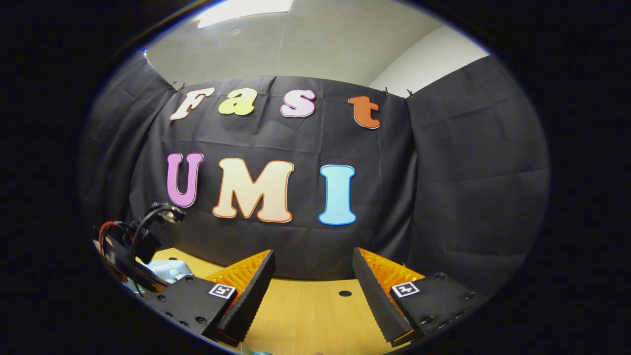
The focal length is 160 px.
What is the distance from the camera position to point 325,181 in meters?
0.738

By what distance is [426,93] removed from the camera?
0.708m

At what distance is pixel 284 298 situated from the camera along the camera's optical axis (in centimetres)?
45.6

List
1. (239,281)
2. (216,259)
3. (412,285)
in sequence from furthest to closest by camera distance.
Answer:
(216,259), (239,281), (412,285)

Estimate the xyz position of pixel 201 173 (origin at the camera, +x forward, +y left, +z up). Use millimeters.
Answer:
(621, 547, 49)

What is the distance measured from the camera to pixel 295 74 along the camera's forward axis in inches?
72.61

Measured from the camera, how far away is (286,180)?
713 mm

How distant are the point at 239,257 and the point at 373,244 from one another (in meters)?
0.676

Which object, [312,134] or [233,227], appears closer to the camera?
[233,227]

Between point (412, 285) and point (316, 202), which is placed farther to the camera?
point (316, 202)

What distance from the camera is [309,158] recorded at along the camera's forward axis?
2.474 feet

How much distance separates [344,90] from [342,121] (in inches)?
11.81

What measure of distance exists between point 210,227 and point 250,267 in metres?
0.665

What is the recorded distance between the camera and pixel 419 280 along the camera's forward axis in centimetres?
6.6

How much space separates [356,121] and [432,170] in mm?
542

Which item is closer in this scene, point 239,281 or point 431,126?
point 239,281

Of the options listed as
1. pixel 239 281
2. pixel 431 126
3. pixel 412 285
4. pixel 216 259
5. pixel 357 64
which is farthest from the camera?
pixel 357 64

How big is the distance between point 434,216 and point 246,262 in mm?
894

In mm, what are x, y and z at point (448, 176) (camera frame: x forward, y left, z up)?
(603, -695, 32)

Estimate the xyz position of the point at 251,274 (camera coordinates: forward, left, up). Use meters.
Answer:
(0.099, 0.051, -0.085)

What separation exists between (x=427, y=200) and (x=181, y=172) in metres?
1.335

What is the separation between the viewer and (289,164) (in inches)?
28.76

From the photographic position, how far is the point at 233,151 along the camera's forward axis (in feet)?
2.216
